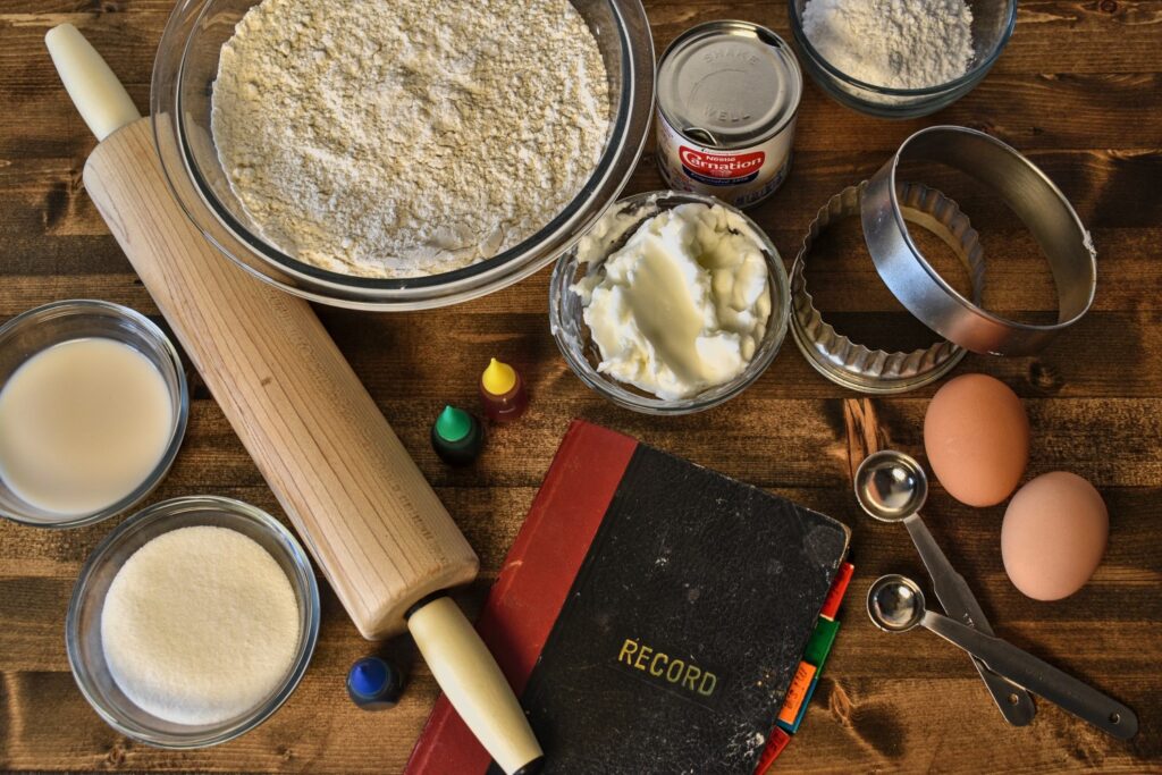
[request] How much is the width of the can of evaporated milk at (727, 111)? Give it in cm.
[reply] Roughly 5.9 cm.
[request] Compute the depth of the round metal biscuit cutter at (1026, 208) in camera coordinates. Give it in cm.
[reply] Maybe 61.6 cm.
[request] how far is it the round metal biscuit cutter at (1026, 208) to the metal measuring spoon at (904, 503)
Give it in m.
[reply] About 0.145 m.
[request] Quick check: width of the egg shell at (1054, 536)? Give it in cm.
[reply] Somewhere near 4.3 cm.
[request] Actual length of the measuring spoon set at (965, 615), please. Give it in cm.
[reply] I'd guess 15.9 cm.
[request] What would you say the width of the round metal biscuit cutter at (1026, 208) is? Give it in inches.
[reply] roughly 4.2 in
